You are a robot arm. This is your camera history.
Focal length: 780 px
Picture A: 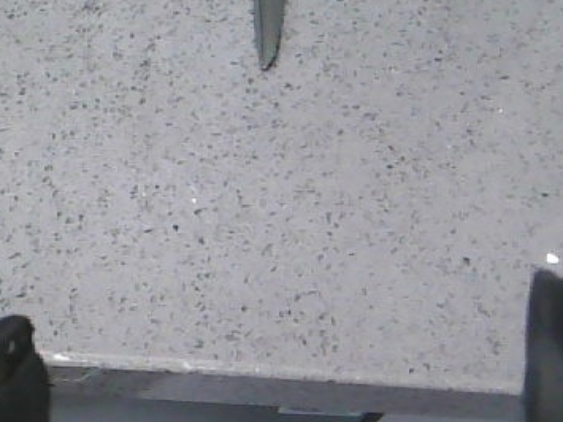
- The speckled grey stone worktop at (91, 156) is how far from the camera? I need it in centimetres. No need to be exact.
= 28
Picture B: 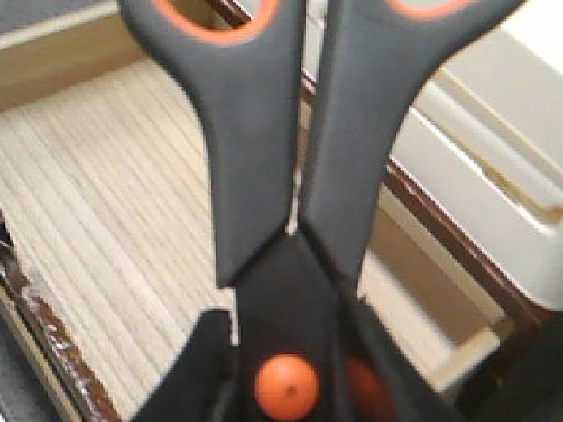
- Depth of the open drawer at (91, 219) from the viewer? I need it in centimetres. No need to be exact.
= 46
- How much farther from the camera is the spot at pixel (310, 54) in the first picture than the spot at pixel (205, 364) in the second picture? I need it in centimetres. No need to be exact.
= 22
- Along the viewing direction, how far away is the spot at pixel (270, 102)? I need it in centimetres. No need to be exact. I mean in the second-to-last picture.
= 30
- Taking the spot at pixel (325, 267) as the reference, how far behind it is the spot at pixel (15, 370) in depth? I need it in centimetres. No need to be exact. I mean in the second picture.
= 39
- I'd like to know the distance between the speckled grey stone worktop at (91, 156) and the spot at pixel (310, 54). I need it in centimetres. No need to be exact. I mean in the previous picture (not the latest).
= 10
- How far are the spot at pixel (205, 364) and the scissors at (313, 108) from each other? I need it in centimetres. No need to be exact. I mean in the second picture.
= 4
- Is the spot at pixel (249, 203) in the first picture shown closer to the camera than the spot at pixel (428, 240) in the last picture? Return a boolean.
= True
